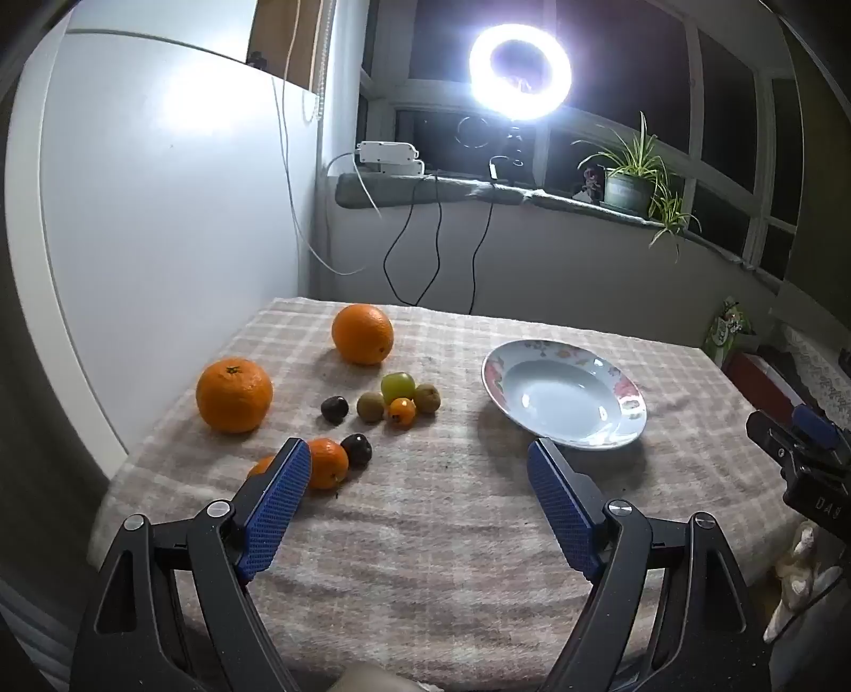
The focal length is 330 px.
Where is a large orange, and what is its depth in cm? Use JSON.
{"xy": [361, 330], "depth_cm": 34.0}
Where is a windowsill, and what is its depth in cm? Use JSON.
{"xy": [391, 190], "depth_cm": 64.1}
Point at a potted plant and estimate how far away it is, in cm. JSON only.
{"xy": [631, 183], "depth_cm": 61.4}
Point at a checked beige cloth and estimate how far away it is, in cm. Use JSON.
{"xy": [432, 570], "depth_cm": 17.2}
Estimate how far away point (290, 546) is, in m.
0.174
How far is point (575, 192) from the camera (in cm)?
118.9
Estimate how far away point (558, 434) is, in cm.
27.6
